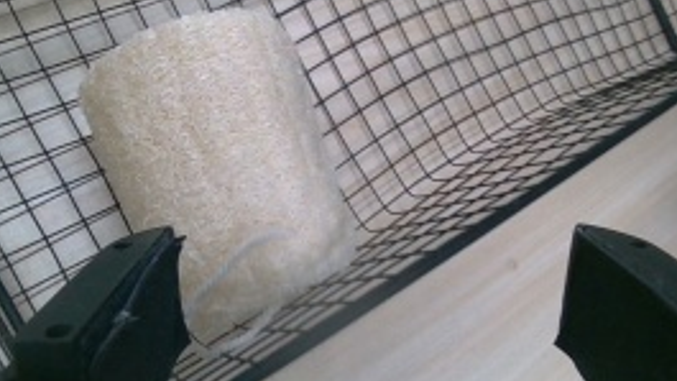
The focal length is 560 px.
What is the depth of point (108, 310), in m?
0.072
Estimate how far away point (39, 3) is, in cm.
18.7
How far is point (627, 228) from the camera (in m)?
0.283
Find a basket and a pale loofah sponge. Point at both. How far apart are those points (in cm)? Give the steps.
Basket: at (504, 39), depth ≈ 26.5 cm
Pale loofah sponge: at (192, 95), depth ≈ 13.9 cm
Gap across the image ≈ 13.3 cm
Depth gap = 26.5 - 13.9 = 12.6 cm
Distance = sqrt(gap across the image^2 + depth gap^2) = sqrt(13.3^2 + 12.6^2) = 18.3 cm
